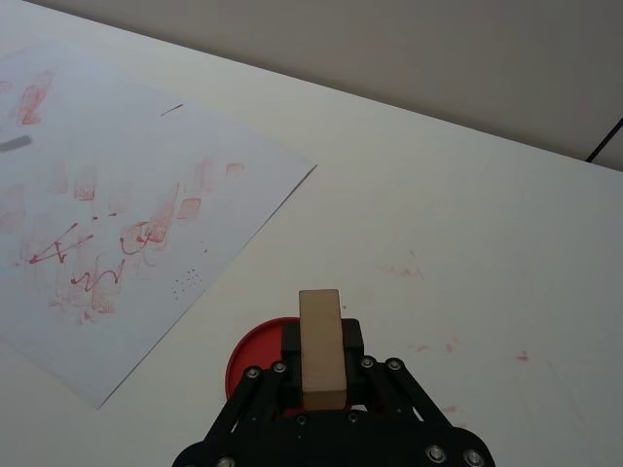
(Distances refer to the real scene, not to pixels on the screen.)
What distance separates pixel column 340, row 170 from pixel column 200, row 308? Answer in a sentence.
A straight line from pixel column 340, row 170 to pixel column 200, row 308 would be 14.7 cm long.
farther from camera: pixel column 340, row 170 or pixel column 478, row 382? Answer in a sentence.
In this photo, of pixel column 340, row 170 and pixel column 478, row 382, the more distant one is pixel column 340, row 170.
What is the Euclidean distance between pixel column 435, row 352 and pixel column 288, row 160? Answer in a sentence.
The 3D distance between pixel column 435, row 352 and pixel column 288, row 160 comes to 17.3 cm.
